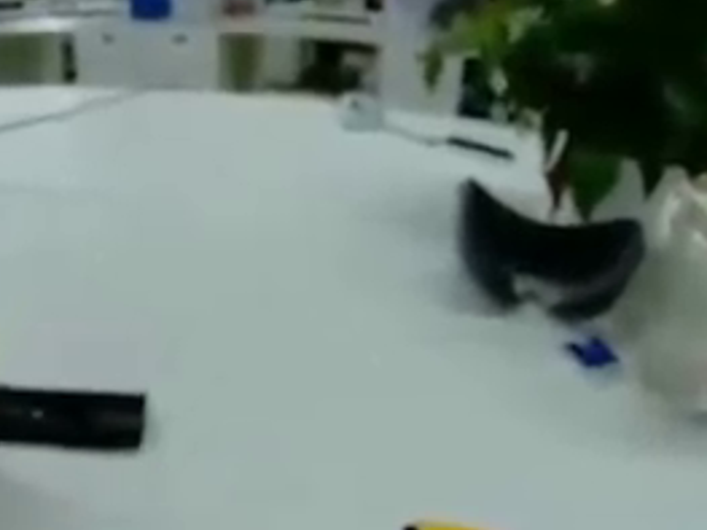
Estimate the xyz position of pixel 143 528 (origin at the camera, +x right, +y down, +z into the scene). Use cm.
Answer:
(-9.4, 13.0, 24.3)

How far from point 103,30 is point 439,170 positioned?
2349 millimetres

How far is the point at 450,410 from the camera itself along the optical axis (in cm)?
35.9

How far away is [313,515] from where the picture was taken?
10.70 inches

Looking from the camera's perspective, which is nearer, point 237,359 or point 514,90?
point 237,359

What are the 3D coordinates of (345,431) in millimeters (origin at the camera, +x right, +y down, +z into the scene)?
(-2, 98, 330)

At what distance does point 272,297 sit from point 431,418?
0.549 ft

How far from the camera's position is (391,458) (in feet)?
1.04

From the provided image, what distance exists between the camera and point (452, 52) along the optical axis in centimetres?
57.6

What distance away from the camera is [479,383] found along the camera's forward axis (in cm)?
38.6

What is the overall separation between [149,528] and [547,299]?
0.37 metres

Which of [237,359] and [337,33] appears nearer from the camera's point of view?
[237,359]

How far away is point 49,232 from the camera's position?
49.4 centimetres

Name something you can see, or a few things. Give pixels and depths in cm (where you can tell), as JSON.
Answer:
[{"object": "potted plant", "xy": [633, 84], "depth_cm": 40.5}, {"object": "clear plastic container", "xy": [702, 305]}, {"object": "dark curved headset", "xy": [547, 254], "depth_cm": 49.8}]

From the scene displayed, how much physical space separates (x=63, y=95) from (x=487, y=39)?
0.88 metres

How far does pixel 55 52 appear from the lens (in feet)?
9.95

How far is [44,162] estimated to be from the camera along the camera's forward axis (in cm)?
65.9

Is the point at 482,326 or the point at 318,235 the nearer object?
the point at 482,326
